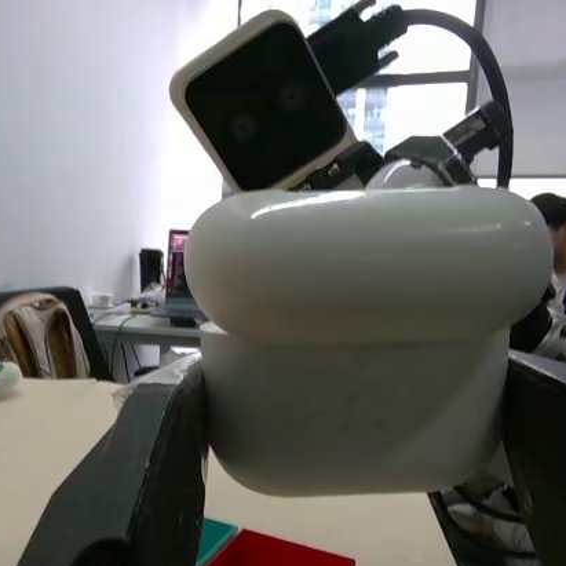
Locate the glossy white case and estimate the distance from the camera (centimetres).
(369, 357), 9cm
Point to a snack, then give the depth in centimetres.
Not visible
